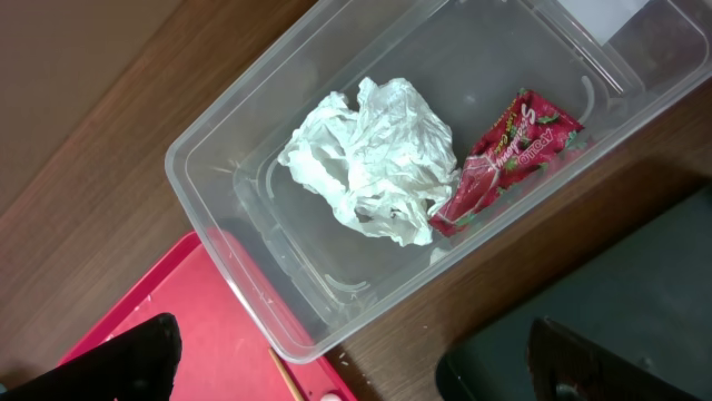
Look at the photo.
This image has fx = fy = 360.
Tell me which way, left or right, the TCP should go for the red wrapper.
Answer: Right.
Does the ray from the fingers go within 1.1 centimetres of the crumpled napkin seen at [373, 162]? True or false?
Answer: False.
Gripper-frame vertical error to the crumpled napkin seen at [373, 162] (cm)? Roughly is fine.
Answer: Down 2 centimetres.
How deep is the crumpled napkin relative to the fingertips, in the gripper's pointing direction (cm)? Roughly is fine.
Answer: 21 centimetres.
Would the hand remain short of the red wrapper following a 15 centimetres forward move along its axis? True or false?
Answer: True.
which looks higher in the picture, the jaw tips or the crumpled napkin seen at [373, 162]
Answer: The crumpled napkin seen at [373, 162].
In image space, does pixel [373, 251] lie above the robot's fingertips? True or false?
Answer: True.
